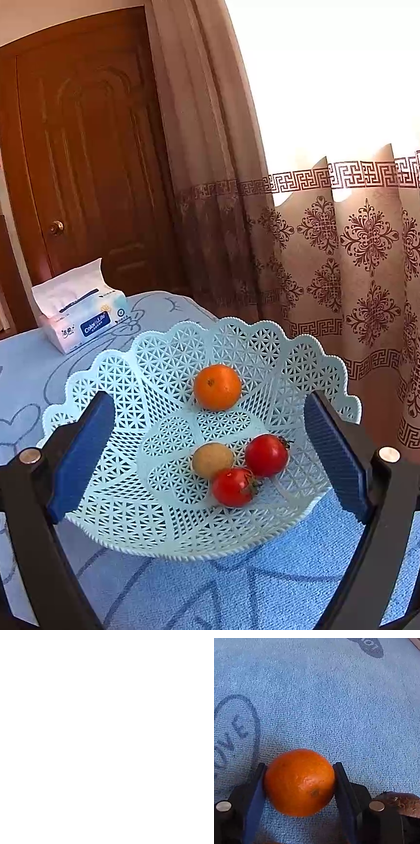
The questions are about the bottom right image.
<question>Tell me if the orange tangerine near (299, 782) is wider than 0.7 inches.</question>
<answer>Yes</answer>
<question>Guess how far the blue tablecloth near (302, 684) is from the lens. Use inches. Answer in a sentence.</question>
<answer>Its depth is about 7.0 inches.</answer>
